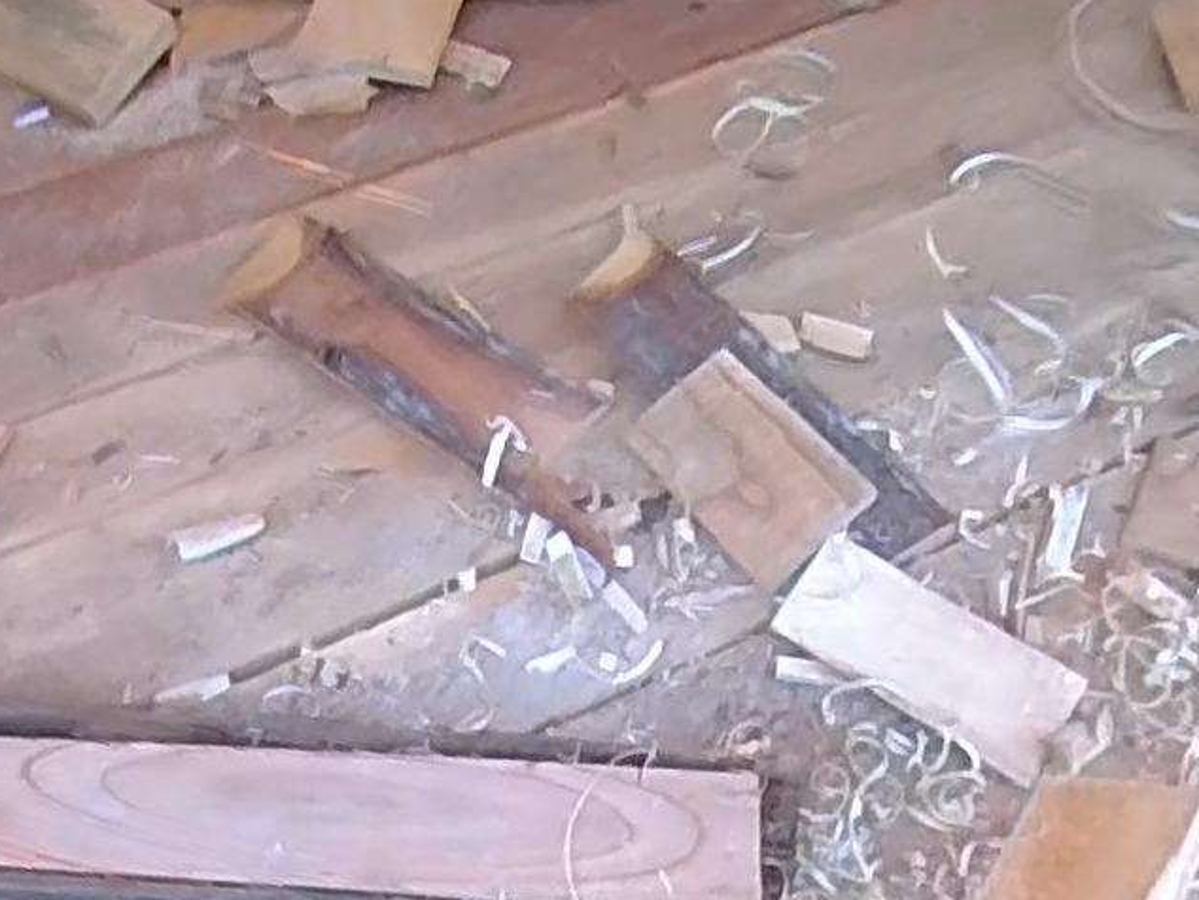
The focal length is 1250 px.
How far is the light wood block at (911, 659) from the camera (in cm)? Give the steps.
Edge pixels: (800, 574), (1056, 735)
True size ≈ 14.6 cm
Size in pixels = √((1056 − 800)² + (735 − 574)²) = 302 px
Distance from the camera = focal length × true size ÷ size in pixels = 1250 × 14.6 ÷ 302 = 60.4 cm
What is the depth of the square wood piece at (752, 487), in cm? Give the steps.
Edge pixels: (666, 391), (822, 546)
True size ≈ 11.6 cm
Size in pixels = √((822 − 666)² + (546 − 391)²) = 220 px
Distance from the camera = focal length × true size ÷ size in pixels = 1250 × 11.6 ÷ 220 = 65.9 cm
